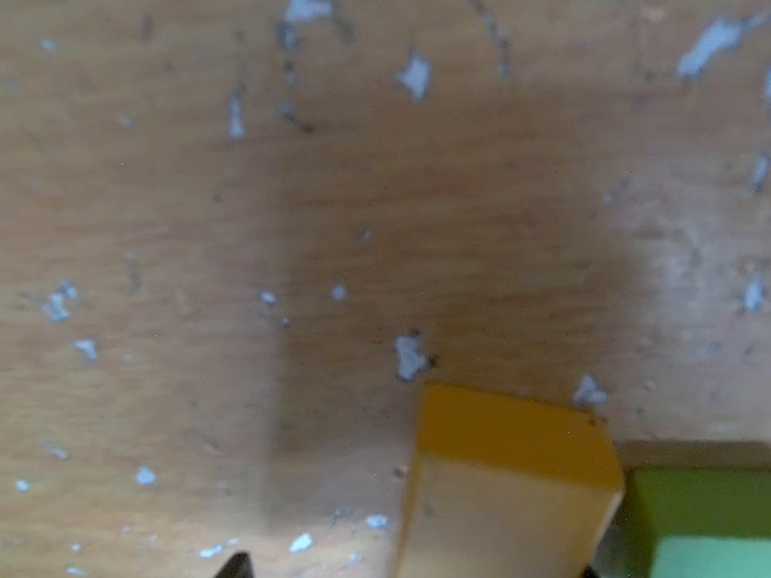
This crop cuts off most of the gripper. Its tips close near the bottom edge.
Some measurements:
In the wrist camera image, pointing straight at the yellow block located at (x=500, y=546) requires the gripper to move up.
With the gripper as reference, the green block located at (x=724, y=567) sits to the right.
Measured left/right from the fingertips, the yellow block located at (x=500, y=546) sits 16 mm to the right.
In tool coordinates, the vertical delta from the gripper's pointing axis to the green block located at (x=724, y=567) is 22 mm up.
